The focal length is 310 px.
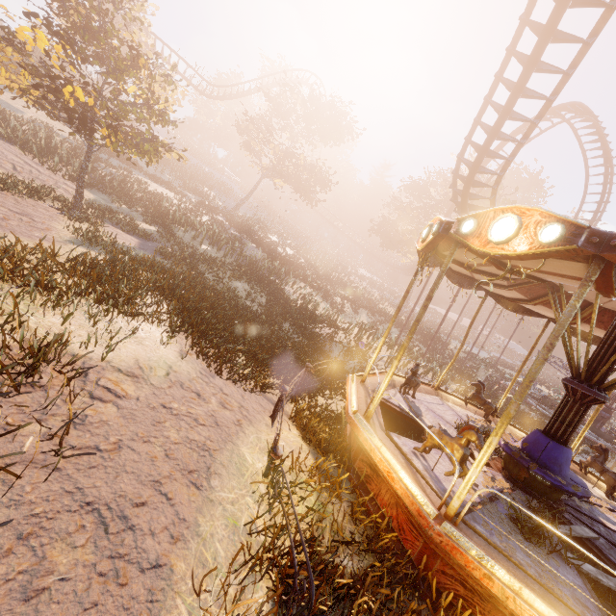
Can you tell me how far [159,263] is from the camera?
31.4 ft

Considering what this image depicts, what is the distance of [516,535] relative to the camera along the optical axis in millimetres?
4141

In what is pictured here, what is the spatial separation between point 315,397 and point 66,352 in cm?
661

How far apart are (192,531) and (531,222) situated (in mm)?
4974

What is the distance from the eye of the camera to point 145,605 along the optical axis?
2309mm

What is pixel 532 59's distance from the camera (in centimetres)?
986

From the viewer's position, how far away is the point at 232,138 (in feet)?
183

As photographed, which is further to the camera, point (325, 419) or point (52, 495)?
point (325, 419)

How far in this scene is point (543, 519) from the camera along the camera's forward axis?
4.80m

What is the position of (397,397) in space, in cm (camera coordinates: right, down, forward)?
(223, 223, 763)

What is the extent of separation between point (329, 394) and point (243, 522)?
6798 mm

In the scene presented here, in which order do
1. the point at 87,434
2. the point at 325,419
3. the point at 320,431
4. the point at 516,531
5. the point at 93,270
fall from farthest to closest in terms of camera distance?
1. the point at 325,419
2. the point at 320,431
3. the point at 93,270
4. the point at 516,531
5. the point at 87,434

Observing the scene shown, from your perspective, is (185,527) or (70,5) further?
(70,5)

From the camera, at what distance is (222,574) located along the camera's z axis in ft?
9.55

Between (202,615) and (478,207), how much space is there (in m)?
18.8

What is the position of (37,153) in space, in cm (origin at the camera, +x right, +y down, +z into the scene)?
(-1232, -702, 1400)

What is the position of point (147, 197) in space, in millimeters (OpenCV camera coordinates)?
(-10179, -7000, 19562)

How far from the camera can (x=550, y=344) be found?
3344 millimetres

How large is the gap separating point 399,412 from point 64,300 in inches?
263

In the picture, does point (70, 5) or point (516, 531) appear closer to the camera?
point (516, 531)

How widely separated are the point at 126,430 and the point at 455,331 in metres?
61.8

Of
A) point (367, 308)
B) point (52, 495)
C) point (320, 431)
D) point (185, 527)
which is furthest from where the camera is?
point (367, 308)

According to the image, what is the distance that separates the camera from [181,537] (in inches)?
112
